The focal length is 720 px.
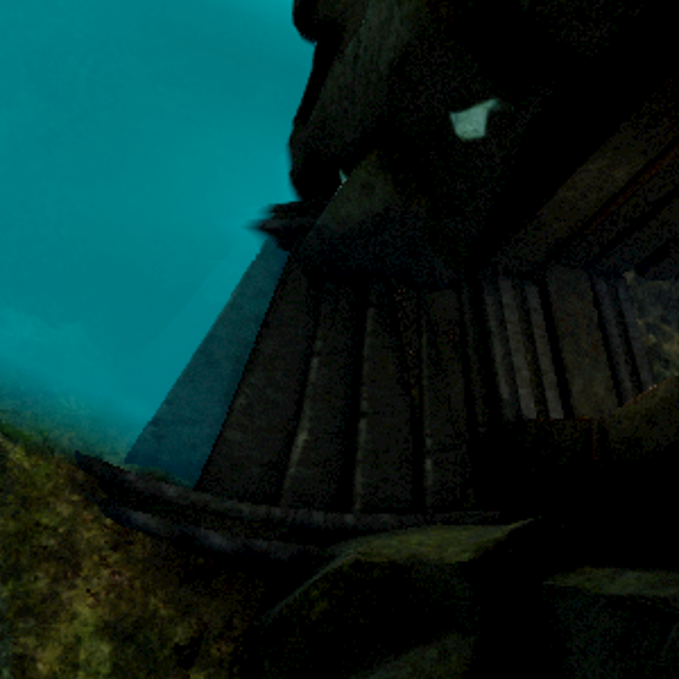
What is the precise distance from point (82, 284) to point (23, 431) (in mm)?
2107

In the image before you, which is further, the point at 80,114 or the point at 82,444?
the point at 80,114

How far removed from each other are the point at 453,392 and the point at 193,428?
2722 millimetres

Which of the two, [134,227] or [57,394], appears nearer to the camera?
[57,394]

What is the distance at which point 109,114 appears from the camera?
32.0ft

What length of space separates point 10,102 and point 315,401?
17.5ft

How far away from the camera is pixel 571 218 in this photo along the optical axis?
6800mm

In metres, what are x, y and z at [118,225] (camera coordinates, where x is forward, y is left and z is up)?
(9.02, 2.65, 1.35)

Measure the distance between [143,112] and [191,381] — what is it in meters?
4.22

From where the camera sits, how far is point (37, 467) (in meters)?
6.77

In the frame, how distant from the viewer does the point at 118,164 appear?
9.44 metres

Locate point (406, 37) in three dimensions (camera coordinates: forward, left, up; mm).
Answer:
(6755, -627, 2740)

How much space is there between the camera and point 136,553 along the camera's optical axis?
647 centimetres

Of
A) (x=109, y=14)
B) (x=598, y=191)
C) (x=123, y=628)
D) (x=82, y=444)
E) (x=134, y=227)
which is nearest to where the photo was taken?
(x=123, y=628)

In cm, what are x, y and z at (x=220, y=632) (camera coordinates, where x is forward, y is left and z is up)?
(606, 99, -249)

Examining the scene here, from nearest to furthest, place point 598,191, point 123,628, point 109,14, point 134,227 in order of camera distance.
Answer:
point 123,628 → point 598,191 → point 134,227 → point 109,14

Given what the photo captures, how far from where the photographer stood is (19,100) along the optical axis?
30.3 ft

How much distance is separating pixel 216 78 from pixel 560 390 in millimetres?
6797

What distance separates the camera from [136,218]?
917 centimetres

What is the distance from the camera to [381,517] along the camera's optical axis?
6528mm

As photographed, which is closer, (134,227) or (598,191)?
(598,191)

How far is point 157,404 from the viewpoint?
7.84 meters

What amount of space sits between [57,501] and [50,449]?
573 millimetres
